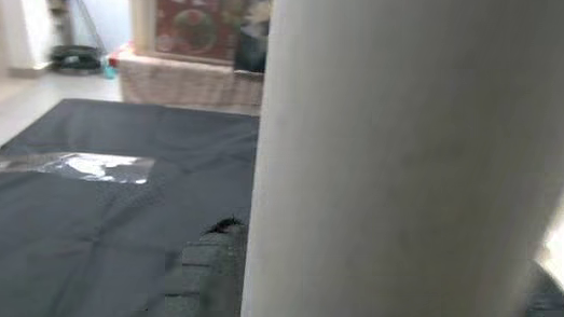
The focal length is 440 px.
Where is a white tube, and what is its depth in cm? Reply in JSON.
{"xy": [443, 60], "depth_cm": 4.6}
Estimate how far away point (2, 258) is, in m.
0.300
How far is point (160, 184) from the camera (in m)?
0.422
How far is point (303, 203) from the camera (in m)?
0.056
